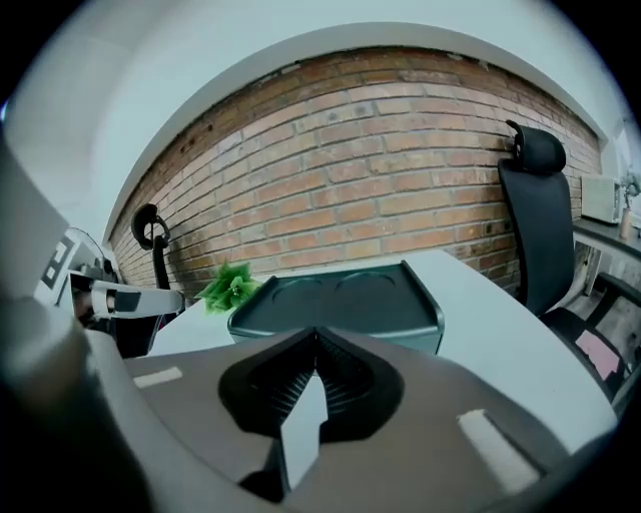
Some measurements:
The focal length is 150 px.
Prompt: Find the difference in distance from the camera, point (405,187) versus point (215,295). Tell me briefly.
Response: 6.4 cm behind.

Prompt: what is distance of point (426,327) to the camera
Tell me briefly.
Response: Roughly 11.0 cm.

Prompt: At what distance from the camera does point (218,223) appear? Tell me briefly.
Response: Approximately 52.3 cm.

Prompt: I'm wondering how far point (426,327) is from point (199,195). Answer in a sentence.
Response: It comes to 76.8 cm.

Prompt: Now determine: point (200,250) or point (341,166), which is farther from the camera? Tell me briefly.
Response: Probably point (200,250).

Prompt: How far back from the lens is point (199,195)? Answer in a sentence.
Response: The depth is 50.2 cm.

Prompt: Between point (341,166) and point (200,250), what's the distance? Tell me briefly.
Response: Around 67.4 cm.

